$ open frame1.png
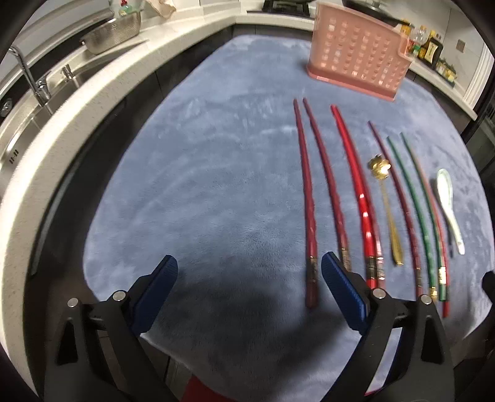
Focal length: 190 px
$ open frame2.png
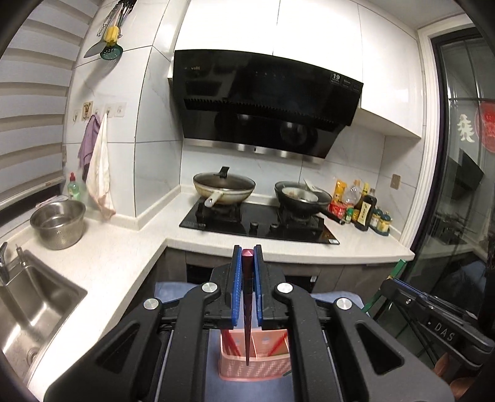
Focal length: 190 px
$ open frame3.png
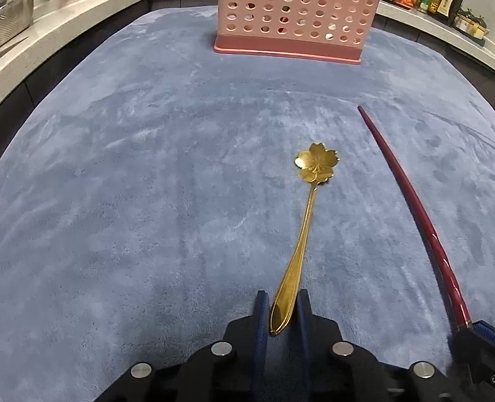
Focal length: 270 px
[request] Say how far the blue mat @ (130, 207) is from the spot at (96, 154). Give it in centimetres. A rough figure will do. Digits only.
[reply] 7
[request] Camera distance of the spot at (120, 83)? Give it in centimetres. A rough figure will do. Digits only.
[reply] 24
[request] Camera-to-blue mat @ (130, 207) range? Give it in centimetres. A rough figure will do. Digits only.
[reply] 15
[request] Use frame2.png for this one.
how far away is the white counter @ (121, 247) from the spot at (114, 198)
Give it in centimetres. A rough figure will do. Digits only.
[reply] 23
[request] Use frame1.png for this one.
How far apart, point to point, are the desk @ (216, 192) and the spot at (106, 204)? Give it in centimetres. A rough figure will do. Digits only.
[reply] 13
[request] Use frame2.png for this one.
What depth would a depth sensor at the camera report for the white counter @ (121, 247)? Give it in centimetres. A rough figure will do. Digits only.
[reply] 57
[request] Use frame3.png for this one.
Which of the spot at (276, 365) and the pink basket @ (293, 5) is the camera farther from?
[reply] pink basket @ (293, 5)
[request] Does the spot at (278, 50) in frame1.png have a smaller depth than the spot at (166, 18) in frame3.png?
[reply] Yes
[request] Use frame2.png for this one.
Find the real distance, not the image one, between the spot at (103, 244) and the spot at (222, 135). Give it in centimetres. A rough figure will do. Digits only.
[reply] 84
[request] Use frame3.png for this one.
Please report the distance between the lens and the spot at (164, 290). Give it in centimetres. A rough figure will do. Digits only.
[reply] 12
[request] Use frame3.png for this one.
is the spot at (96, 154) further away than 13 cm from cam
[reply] Yes
